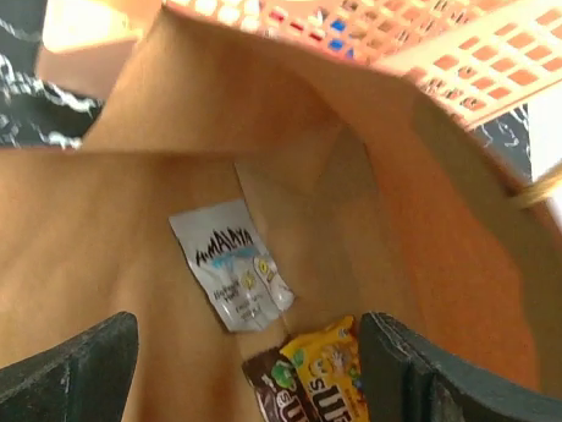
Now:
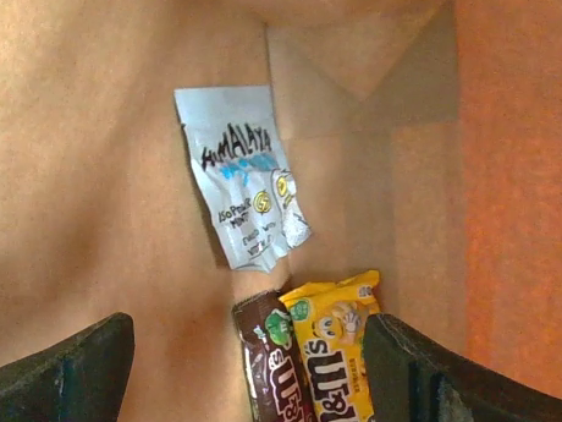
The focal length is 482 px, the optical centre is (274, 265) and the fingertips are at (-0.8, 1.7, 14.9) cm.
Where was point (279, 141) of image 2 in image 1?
[258, 235]
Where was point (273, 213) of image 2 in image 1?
[259, 287]
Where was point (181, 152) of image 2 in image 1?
[180, 257]
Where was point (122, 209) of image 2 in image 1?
[142, 305]
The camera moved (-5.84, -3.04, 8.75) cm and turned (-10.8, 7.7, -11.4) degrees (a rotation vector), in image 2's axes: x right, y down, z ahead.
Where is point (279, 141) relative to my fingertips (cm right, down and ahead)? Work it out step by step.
Match in image 1: (258, 235)
Lens distortion: small
Corrected for the turn = (258, 235) rotated by (10.8, -7.7, 11.4) degrees = (207, 132)
Disparity in x = 207 - 279 = -72 px
Pixels from centre = 207 - 274 = -67 px
Depth = (focal length * move right - pixels from centre * move ahead) / disparity = (482 * (-5.84) - (-67) * 8.75) / (-72) = (-2814.88 - (-586.25)) / (-72) = -2228.63 / (-72) = 31.0 cm
Right of the camera = (x - centre x) * depth / focal length = (279 - 274) * 31.0 / 482 = 0.3 cm
Down from the camera = (y - centre y) * depth / focal length = (141 - 265) * 31.0 / 482 = -8.0 cm
Offset = (right, down, depth) - fingertips = (0.3, -8.0, 31.0) - (-0.8, 1.7, 14.9) = (1.1, -9.7, 16.1) cm
Would the fingertips close on that exact spot? no
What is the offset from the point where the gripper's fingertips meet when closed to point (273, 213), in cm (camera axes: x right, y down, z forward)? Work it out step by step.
Match in image 1: (259, 287)
Lens distortion: small
Corrected for the turn = (259, 287) rotated by (10.8, -7.7, 11.4) degrees = (198, 186)
Disparity in x = 198 - 273 = -75 px
Pixels from centre = 198 - 274 = -76 px
Depth = (focal length * move right - pixels from centre * move ahead) / disparity = (482 * (-5.84) - (-76) * 8.75) / (-75) = (-2814.88 - (-665)) / (-75) = -2149.88 / (-75) = 28.7 cm
Right of the camera = (x - centre x) * depth / focal length = (273 - 274) * 28.7 / 482 = -0.1 cm
Down from the camera = (y - centre y) * depth / focal length = (213 - 265) * 28.7 / 482 = -3.1 cm
Offset = (right, down, depth) - fingertips = (-0.1, -3.1, 28.7) - (-0.8, 1.7, 14.9) = (0.7, -4.8, 13.8) cm
Would the fingertips close on that exact spot? no
